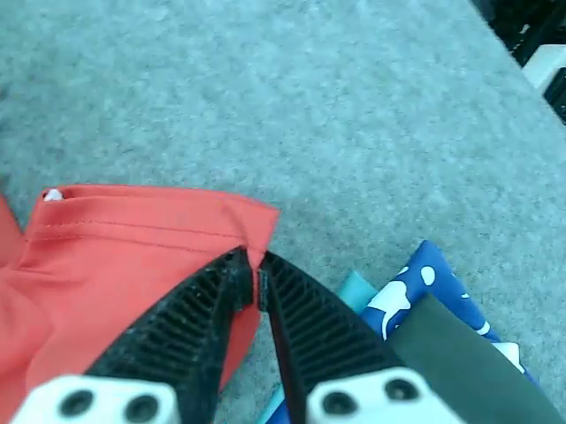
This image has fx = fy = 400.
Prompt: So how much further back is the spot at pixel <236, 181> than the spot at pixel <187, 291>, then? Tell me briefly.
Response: 11 centimetres, approximately.

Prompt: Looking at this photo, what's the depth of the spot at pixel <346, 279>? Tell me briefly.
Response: Maybe 24 centimetres.

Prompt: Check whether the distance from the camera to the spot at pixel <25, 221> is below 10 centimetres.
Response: no

